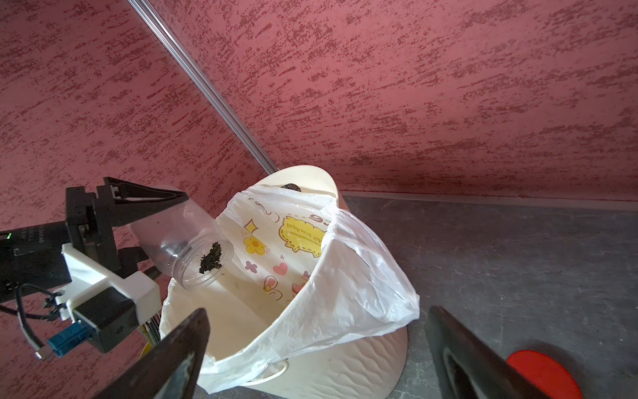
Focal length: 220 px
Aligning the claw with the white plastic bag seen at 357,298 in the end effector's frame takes 3.6 centimeters to the right and 7.4 centimeters down.
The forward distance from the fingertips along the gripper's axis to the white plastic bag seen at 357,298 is 7.5 centimeters.
